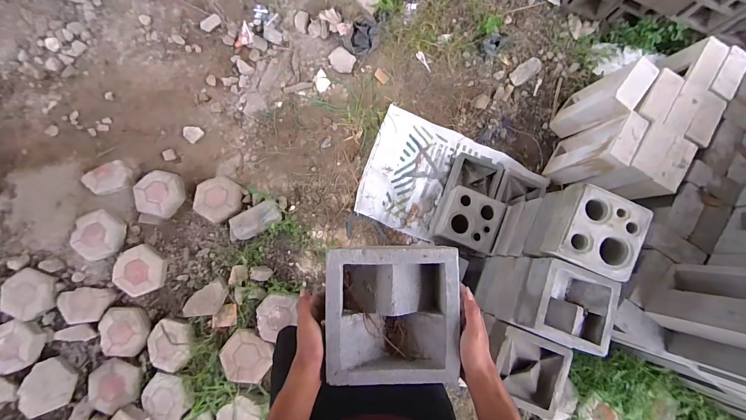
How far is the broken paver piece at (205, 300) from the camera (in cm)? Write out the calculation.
Edge pixels: (182, 315), (227, 286)
Physical span ≈ 22.9 cm
Span in pixels = sqrt((227 - 182)^2 + (315 - 286)^2) = 54 px
Focal length ≈ 340 px
Distance = focal length * physical span / span in pixels = 340 * 22.9 / 54 = 144.2 cm
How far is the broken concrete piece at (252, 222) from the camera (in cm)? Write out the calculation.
Edge pixels: (229, 235), (281, 208)
Physical span ≈ 25.4 cm
Span in pixels = sqrt((281 - 229)^2 + (235 - 208)^2) = 59 px
Distance = focal length * physical span / span in pixels = 340 * 25.4 / 59 = 146.4 cm
